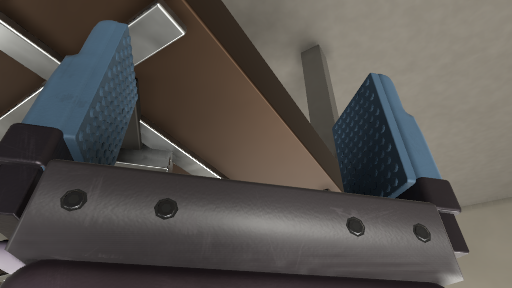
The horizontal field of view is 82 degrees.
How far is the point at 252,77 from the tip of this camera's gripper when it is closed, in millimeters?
100

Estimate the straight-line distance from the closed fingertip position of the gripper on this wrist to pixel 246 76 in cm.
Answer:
9.3

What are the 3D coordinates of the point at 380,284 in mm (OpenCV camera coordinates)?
(27, 30, 64)

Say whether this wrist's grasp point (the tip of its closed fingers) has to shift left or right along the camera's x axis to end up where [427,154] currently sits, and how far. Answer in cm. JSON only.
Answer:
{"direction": "right", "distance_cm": 6.1}

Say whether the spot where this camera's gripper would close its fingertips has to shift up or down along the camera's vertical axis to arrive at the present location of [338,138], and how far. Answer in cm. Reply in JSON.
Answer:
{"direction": "down", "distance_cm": 2.3}

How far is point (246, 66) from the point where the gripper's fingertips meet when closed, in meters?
0.099

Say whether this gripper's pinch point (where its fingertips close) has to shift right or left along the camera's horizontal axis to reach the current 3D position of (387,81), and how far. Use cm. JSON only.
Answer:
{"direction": "right", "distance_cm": 5.7}

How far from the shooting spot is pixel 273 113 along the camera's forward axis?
0.820 ft

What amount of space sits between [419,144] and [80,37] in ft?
0.674

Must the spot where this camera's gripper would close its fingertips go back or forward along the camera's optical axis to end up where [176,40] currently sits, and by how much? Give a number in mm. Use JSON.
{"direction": "forward", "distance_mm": 65}

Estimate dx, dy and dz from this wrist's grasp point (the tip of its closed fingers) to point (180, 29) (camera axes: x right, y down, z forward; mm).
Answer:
(-42, -44, 50)

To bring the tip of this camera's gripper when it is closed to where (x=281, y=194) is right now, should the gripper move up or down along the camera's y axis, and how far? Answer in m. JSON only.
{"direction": "down", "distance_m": 0.038}

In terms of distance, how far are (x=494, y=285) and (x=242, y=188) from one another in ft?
8.918

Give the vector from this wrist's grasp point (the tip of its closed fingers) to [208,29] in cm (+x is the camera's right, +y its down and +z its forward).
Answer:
(-2.7, -4.7, 6.0)

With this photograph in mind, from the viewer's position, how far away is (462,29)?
1119mm

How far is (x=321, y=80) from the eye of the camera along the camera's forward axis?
1.056 m

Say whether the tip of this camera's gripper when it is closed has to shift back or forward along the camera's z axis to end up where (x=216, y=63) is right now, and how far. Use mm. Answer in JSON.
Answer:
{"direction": "forward", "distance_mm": 80}

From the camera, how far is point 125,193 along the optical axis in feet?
0.202

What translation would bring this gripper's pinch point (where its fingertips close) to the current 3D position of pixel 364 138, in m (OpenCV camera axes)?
(0.047, 0.023, -0.010)

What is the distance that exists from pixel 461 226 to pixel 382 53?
1.833 metres
